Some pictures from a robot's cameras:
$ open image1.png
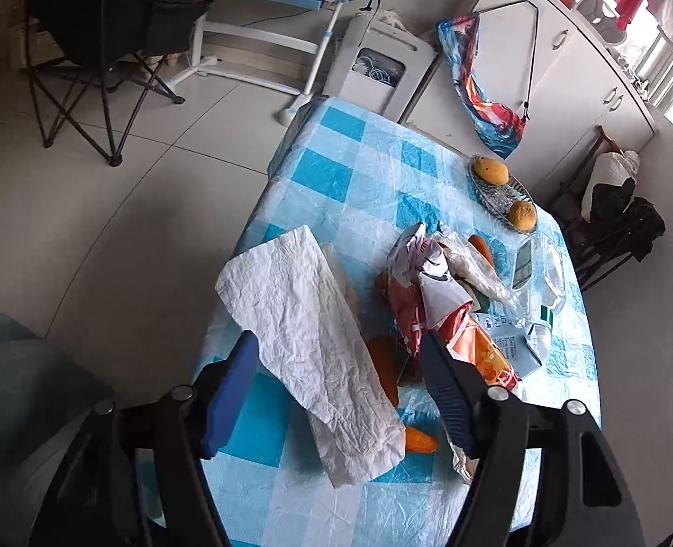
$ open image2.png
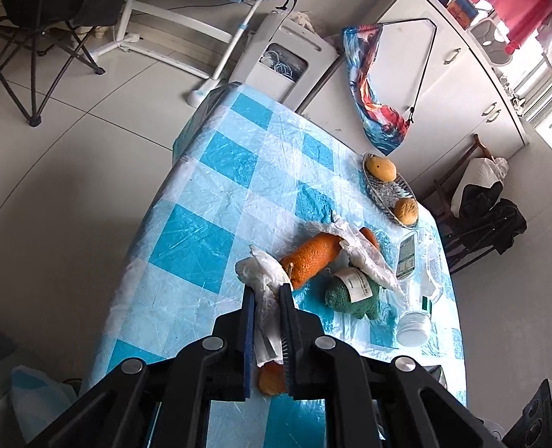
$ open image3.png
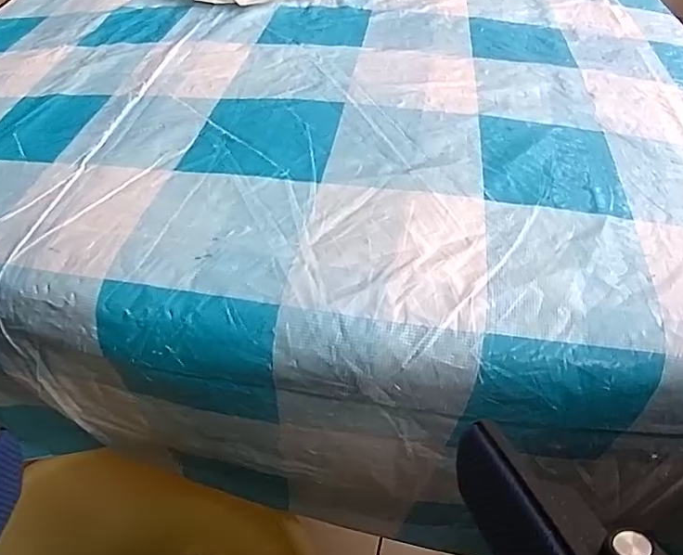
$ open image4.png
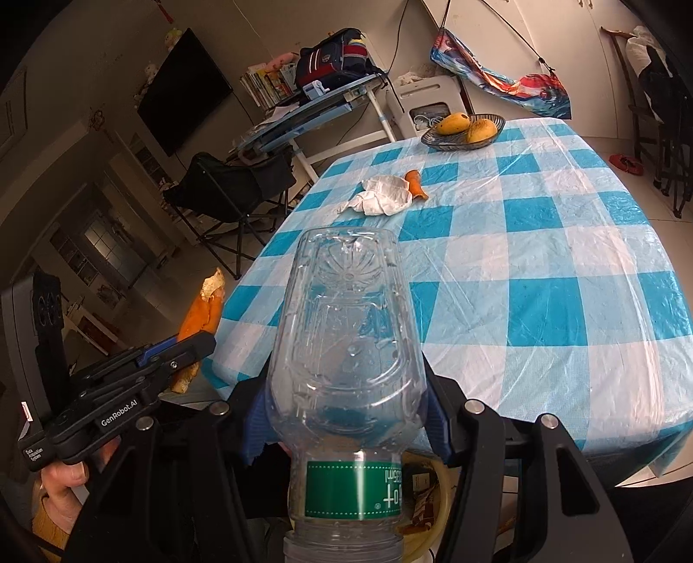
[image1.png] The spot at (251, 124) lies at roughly 94.7 cm from the camera.
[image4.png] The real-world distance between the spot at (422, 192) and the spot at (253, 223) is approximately 178.3 cm.
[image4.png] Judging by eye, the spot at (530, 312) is 14.2 cm from the camera.
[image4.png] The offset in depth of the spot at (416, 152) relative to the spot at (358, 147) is -105.5 cm.
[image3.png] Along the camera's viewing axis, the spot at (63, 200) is 18.6 cm out.
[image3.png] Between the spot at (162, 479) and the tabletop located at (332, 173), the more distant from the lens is the spot at (162, 479).
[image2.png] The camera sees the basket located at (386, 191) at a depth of 42.5 cm.
